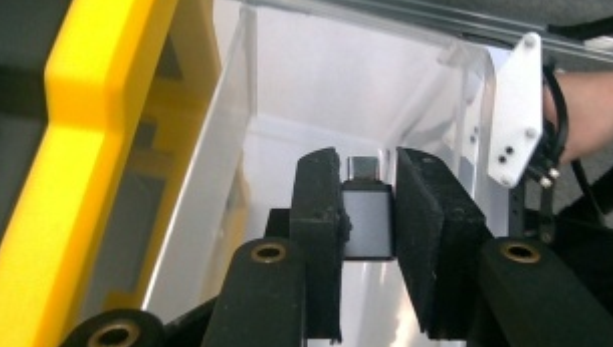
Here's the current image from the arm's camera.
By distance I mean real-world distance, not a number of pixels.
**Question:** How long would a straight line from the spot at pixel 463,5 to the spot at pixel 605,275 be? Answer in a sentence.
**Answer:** The straight-line distance between the spot at pixel 463,5 and the spot at pixel 605,275 is 116.2 cm.

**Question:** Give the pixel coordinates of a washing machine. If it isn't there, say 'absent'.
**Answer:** absent

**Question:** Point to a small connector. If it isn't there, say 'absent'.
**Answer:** 364,215

